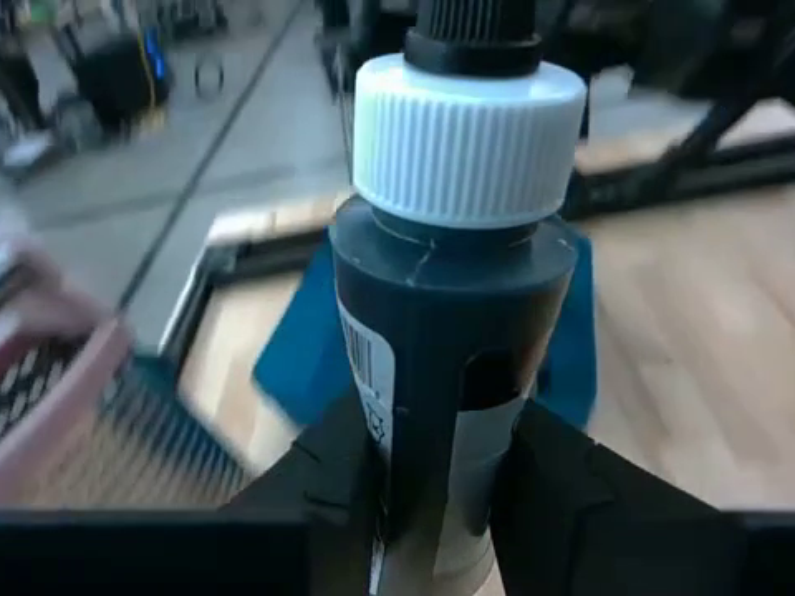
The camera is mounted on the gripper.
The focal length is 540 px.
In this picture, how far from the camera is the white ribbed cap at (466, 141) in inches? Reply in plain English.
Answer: Estimated at 2.1 inches.
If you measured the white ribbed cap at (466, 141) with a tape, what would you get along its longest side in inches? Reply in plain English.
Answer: 1.0 inches, roughly.
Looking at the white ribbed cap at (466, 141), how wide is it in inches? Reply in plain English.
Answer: My estimate is 0.6 inches.
